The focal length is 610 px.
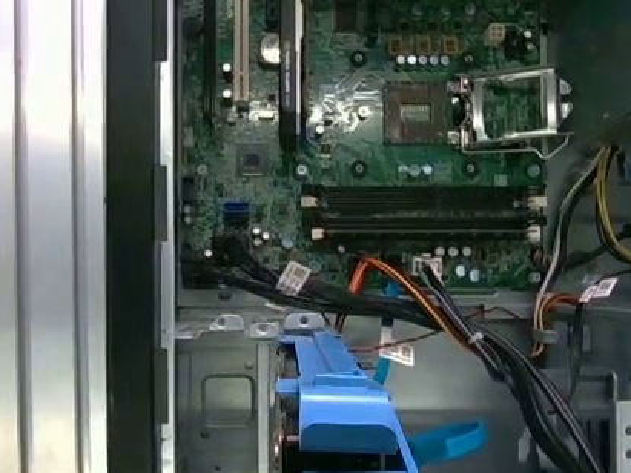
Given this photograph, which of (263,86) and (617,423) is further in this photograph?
(263,86)

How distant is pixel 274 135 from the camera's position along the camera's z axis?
1.355 ft

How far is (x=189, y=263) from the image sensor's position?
0.390 meters

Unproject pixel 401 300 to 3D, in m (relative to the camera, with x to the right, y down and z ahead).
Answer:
(0.051, 0.038, 0.365)

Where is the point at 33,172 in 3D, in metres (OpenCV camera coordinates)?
(-0.198, -0.045, 0.422)

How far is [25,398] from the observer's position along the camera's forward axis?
0.411 m

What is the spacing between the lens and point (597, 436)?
16.16 inches

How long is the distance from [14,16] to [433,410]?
0.406 meters

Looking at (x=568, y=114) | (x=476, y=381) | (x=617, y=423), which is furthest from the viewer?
(x=476, y=381)

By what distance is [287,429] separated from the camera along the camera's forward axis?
4.82 inches

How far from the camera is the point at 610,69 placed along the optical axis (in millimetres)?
356

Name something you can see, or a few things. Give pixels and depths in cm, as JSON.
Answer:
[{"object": "motherboard", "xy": [392, 132], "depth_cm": 41.6}]

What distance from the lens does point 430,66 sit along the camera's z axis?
421 mm

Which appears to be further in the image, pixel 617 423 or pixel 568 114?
pixel 568 114

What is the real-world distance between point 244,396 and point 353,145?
0.611ft

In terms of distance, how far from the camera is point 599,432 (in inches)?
16.25

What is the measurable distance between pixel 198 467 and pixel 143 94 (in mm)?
265

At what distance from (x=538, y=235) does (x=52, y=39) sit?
14.16 inches
